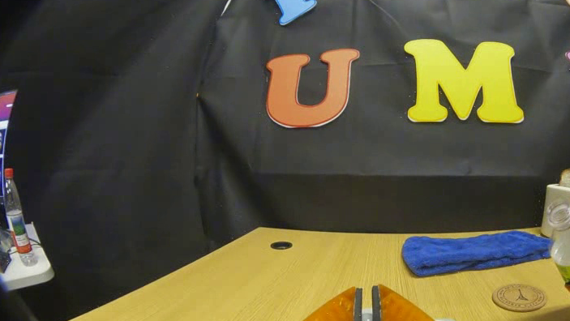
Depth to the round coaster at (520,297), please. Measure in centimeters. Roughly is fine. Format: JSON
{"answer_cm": 20}

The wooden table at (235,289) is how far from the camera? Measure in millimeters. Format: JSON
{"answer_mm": 379}

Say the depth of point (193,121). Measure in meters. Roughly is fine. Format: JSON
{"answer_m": 0.90}

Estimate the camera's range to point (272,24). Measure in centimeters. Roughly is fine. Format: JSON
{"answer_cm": 89}

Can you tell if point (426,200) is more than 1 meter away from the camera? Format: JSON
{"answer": false}

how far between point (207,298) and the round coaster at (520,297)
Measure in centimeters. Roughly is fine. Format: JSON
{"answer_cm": 47}

